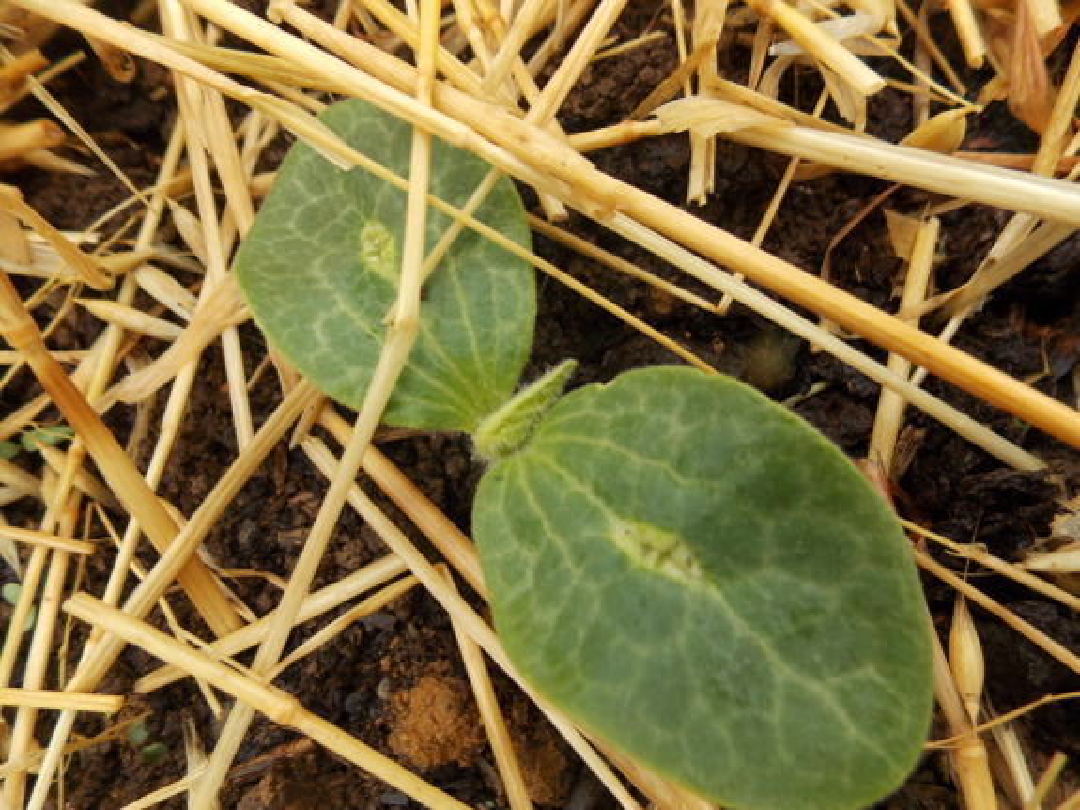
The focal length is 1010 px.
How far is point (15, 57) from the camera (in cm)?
13.6
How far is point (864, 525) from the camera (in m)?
0.095
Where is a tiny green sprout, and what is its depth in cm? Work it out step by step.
Pixel: (521, 414)
Edge pixels: (481, 455), (573, 361)
Span in the image = sqrt((573 - 481)**2 + (455 - 361)**2) = 132 px
Real span ~ 1.5 cm
Depth = focal length * real span / span in the image = 1010 * 1.5 / 132 = 11.5 cm
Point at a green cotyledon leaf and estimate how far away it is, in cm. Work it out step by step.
Pixel: (355, 277)
Edge pixels: (284, 164), (506, 397)
Span in the image = sqrt((506 - 284)**2 + (397 - 164)**2) = 322 px
Real span ~ 3.8 cm
Depth = focal length * real span / span in the image = 1010 * 3.8 / 322 = 11.9 cm
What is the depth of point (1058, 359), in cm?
12.3
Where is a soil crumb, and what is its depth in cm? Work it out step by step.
Pixel: (436, 724)
Edge pixels: (395, 696), (478, 752)
Span in the image = sqrt((478 - 395)**2 + (752 - 696)**2) = 100 px
Real span ~ 1.2 cm
Depth = focal length * real span / span in the image = 1010 * 1.2 / 100 = 12.1 cm
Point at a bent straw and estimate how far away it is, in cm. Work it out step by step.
Pixel: (305, 615)
Edge pixels: (136, 690), (402, 562)
Span in the image = sqrt((402 - 136)**2 + (690 - 562)**2) = 295 px
Real span ~ 3.7 cm
Depth = focal length * real span / span in the image = 1010 * 3.7 / 295 = 12.7 cm
